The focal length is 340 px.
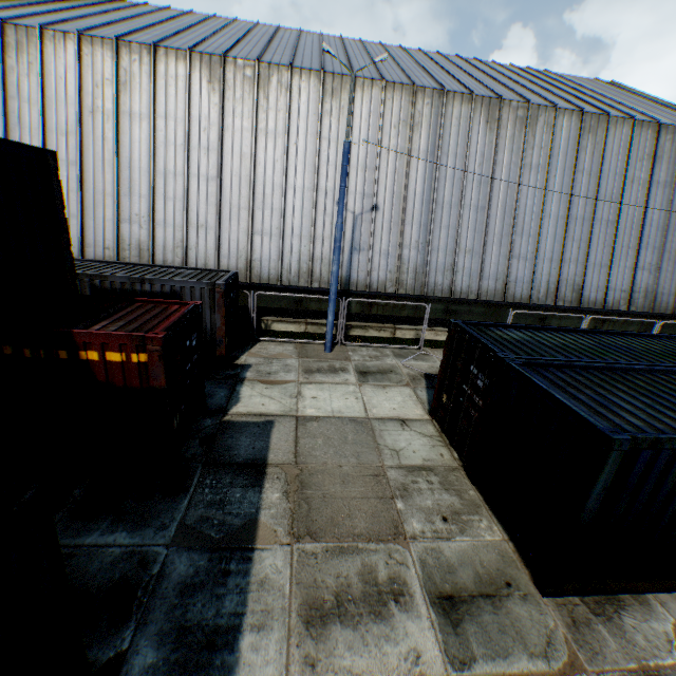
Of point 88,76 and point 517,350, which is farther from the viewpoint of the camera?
point 88,76

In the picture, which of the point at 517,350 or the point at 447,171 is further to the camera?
the point at 447,171

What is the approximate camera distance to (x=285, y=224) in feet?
52.2

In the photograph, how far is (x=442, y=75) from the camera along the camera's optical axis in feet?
61.4

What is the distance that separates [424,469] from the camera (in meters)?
7.91

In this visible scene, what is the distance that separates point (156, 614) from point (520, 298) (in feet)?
61.4

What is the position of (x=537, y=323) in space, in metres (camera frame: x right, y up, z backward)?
(10.74, 0.77, -18.23)

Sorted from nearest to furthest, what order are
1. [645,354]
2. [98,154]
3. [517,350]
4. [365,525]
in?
[365,525] → [517,350] → [645,354] → [98,154]

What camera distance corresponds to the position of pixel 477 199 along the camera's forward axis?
16.8m

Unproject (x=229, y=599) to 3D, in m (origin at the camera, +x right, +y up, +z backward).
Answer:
(-1.57, -3.79, -4.91)

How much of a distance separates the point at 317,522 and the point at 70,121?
61.1 ft

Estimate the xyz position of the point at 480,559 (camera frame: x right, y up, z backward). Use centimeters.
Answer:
(247, -385, -588)

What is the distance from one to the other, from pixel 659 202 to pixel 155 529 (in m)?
25.8

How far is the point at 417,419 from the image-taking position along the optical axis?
990 centimetres

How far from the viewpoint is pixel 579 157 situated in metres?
17.1

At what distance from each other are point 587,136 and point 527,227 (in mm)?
5365

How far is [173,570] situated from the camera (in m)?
5.21

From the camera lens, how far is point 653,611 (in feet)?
17.5

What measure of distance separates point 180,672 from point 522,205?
66.6 ft

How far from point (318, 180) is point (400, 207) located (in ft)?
13.6

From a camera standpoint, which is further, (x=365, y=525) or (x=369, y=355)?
(x=369, y=355)

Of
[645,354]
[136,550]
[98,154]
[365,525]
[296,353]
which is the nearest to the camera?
[136,550]

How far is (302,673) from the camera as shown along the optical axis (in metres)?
4.20
